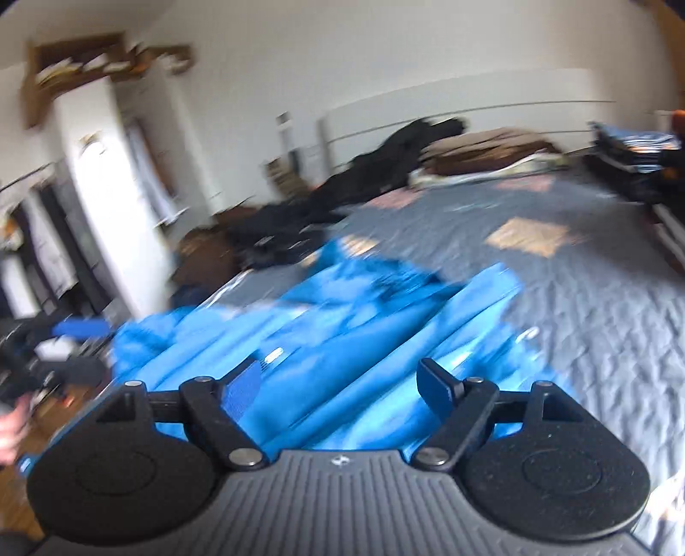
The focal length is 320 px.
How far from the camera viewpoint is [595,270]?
1.504ft

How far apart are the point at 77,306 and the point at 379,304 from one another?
208.3 cm

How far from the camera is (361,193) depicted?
4.604 ft

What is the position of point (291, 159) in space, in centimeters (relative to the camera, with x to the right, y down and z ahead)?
(-32.4, -88.1, 205.0)

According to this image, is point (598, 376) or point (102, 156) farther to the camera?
point (102, 156)

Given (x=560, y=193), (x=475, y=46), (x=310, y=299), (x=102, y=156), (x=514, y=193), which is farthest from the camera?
(x=102, y=156)

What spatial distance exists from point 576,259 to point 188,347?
76.3 centimetres

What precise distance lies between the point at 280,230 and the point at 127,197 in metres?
1.37

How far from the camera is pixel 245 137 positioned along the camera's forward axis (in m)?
2.12

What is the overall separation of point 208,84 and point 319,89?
999 millimetres

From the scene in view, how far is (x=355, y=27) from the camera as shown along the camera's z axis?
139.0 centimetres

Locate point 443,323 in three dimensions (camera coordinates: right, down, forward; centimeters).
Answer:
(13.9, 4.8, 40.3)

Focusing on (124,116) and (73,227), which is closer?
(73,227)

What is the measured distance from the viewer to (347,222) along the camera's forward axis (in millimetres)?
1183

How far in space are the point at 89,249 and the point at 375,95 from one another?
76.21 inches

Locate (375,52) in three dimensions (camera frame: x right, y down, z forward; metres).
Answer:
(0.214, -1.351, 1.446)

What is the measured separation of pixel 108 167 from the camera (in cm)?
151.1

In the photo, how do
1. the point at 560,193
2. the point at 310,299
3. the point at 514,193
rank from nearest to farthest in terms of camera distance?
the point at 310,299, the point at 560,193, the point at 514,193

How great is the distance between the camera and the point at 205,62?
1.85 metres

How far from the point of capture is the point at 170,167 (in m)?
2.01

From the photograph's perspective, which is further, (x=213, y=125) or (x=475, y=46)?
(x=213, y=125)

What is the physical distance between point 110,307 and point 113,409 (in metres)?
2.38

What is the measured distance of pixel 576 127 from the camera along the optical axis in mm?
1132
